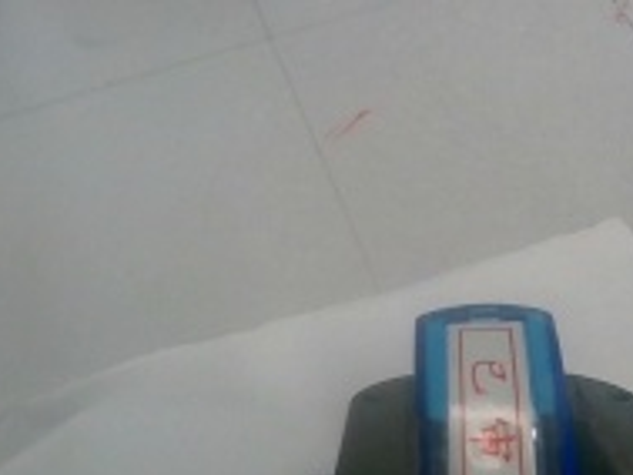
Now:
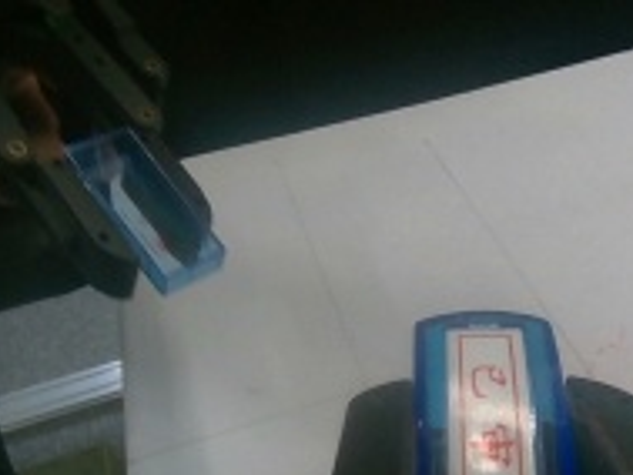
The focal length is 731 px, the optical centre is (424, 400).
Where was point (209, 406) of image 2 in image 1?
[13, 66]
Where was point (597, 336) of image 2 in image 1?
out of view
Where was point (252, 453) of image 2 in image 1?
[85, 138]
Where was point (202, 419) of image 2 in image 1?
[3, 87]
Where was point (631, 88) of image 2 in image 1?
out of view
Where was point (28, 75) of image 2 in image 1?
out of view
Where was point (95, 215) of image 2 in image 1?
out of view
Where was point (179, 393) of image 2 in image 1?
out of view
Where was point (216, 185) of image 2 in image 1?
out of view
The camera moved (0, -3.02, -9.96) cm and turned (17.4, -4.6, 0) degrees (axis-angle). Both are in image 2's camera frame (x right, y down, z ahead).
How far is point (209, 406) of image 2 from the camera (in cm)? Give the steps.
Same point in image 1: (13, 66)
Lens distortion: small
With the camera's turn undone = (13, 66) rotated by (-17.4, 4.6, 0) degrees = (117, 316)
Parallax in x = 117 - 209 = -92 px
Pixels from centre = 117 - 424 = -307 px
Depth = (focal length × move right - pixels from centre × move ahead) / parallax = (731 × 0 - (-307) × (-9.96)) / (-92) = (0 - 3057.72) / (-92) = -3057.72 / (-92) = 33.2 cm
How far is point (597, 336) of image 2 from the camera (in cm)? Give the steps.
Same point in image 1: out of view, so can't triangulate
Depth by eye ≈ 33.0 cm
